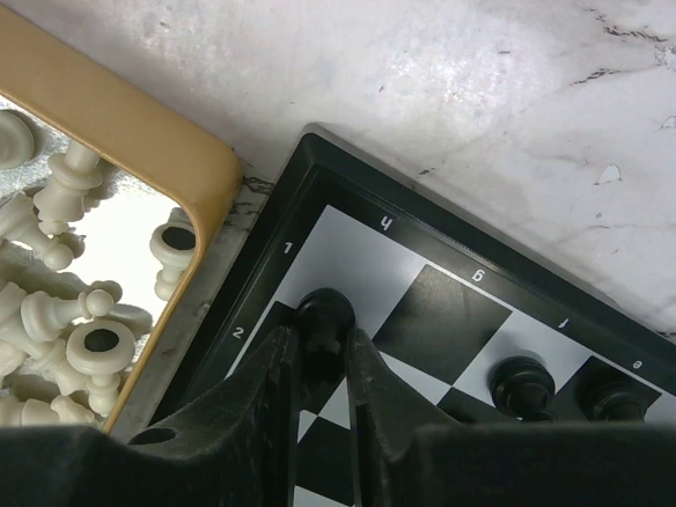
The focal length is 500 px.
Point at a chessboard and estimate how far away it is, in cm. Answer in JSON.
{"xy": [462, 307], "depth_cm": 14.9}
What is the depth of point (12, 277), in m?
0.16
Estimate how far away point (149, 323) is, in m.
0.16
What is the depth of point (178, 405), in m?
0.16
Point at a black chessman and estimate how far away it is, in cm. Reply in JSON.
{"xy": [523, 386], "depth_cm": 15.1}
